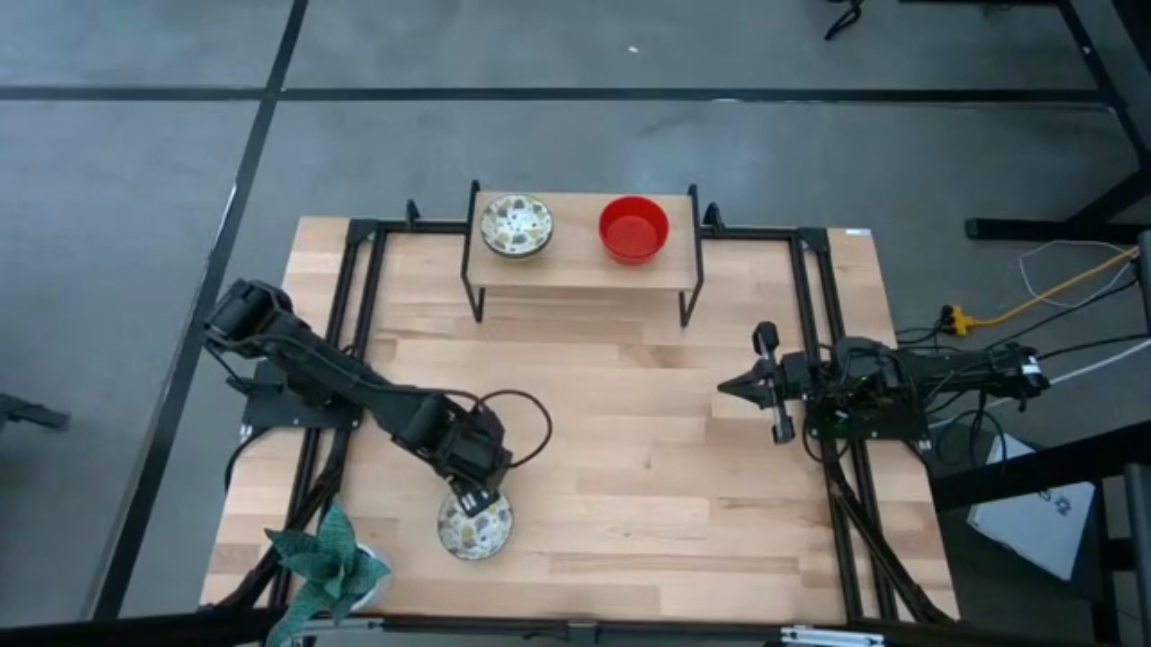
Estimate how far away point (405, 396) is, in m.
0.700
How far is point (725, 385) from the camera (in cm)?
89.2
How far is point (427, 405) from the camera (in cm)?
70.6
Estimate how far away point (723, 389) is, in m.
0.891
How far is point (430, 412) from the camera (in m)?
0.706
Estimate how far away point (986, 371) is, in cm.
84.8
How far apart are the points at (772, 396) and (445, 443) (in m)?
0.491
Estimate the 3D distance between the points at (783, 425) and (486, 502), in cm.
44.5
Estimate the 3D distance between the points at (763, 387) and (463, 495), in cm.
47.3
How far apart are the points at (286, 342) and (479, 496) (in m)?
0.341
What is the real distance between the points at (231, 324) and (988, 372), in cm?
103.8
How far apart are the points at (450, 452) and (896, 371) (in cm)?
65.9
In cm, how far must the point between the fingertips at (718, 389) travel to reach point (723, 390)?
1.0
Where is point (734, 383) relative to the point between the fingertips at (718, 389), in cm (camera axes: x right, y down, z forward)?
2.3, -0.9, -0.9
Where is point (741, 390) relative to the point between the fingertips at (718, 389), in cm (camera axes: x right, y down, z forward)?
3.2, 0.1, -1.6
